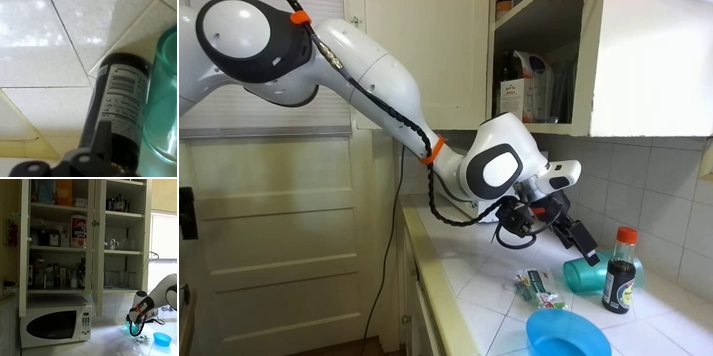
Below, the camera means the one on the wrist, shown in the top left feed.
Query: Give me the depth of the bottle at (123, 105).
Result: Roughly 20.0 centimetres from the viewpoint.
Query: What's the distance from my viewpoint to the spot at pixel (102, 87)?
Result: Maybe 21.5 centimetres.
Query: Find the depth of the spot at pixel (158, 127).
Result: About 20.5 centimetres from the camera.
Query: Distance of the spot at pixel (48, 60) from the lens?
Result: Roughly 26.6 centimetres.
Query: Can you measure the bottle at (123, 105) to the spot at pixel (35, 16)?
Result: approx 9.8 centimetres
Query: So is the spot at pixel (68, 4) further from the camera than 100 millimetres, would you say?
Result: Yes
